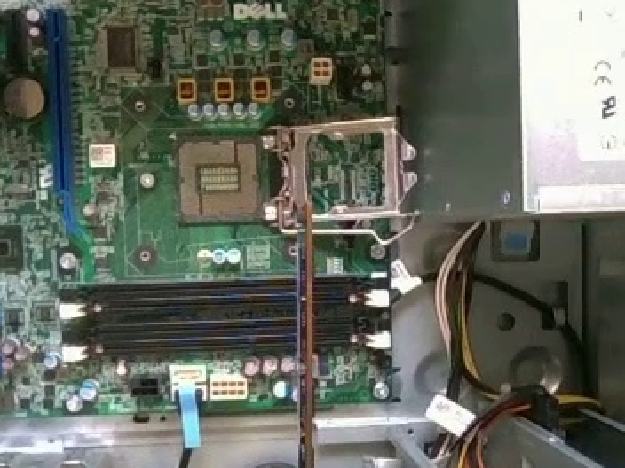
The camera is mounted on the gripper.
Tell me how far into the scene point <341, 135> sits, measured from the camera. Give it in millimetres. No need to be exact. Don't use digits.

three hundred sixty-two millimetres

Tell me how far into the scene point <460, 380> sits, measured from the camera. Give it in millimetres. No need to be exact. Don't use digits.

three hundred seventy-five millimetres

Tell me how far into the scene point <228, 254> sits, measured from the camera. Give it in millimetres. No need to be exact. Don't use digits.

three hundred fifty millimetres

